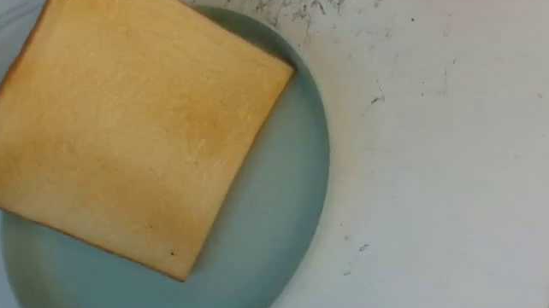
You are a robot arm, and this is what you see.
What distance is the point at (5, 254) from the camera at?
about 416 millimeters
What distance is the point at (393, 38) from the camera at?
about 367 millimeters
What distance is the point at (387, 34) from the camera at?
about 369 millimeters
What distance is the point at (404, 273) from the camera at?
about 330 millimeters
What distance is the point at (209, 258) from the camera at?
about 371 millimeters
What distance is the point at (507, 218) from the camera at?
about 317 millimeters
